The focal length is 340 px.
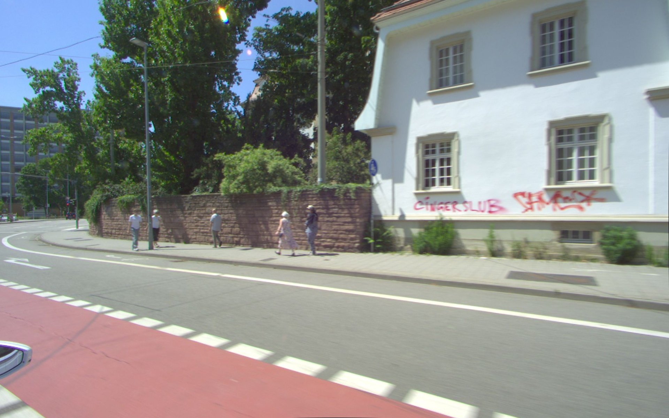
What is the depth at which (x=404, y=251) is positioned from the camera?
39.4ft

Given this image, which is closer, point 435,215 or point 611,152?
point 611,152

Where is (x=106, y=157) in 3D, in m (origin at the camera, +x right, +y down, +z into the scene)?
(-21.20, -5.18, 31.76)

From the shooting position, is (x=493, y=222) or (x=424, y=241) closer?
(x=493, y=222)

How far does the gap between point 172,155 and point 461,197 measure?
57.3ft

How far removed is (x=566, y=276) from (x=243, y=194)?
12016 mm

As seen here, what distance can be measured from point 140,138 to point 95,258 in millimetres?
9861

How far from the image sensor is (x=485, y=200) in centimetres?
1078

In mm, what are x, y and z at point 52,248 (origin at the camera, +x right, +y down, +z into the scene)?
(-13858, 1561, 16807)

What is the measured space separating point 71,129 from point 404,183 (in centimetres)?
3459

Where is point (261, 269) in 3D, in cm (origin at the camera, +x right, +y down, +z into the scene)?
(-221, 154, 1023)

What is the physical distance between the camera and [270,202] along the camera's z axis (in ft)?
46.9

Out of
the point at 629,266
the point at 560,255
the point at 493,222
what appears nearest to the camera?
the point at 629,266

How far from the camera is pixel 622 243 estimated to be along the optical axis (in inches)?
346

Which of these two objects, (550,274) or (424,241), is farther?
(424,241)

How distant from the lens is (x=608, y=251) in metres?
8.93

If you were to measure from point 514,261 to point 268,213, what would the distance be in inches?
365

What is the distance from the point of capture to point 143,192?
75.7ft

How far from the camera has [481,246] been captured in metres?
10.8

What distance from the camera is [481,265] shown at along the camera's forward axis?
368 inches

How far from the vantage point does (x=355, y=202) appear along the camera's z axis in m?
12.2

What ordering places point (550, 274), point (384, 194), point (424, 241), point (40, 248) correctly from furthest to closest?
point (40, 248) > point (384, 194) > point (424, 241) > point (550, 274)

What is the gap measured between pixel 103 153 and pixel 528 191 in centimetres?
4050
